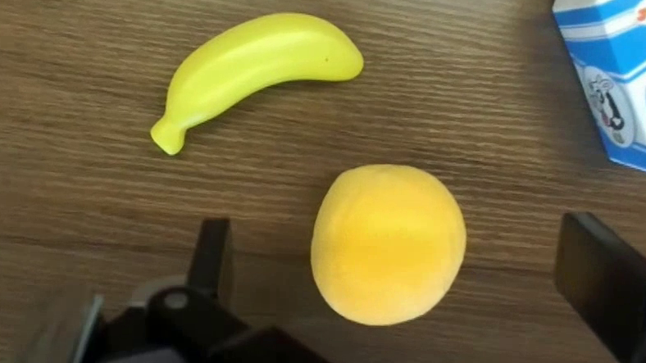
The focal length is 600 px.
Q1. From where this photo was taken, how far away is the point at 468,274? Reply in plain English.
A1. The point at 468,274 sits about 31.5 centimetres away.

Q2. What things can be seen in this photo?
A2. There is a toy banana, a rounded fruit-like object, part of a carton and the dark fingers of a gripper on a wood-grain surface.

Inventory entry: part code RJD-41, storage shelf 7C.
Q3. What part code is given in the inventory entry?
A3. The part code is RJD-41.

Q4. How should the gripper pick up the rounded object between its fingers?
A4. Close the fingers gently around its sides, so it is held without being squashed or rolling away.

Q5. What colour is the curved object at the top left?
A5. The curved object is yellow.

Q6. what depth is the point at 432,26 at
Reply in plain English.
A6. About 29.0 centimetres.

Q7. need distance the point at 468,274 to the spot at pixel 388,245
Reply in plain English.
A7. About 7.9 centimetres.

